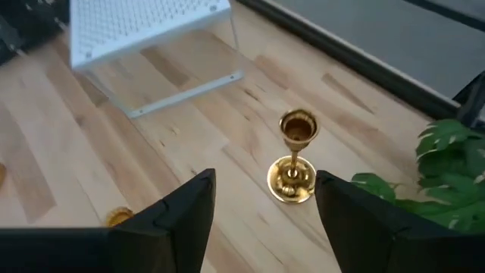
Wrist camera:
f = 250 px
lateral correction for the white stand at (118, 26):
left
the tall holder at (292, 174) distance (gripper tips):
0.243 m
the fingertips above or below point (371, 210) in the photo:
above
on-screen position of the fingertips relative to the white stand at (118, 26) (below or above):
below
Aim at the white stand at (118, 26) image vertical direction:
up
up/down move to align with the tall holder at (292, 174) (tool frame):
0.112 m down
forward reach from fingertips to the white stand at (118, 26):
0.265 m
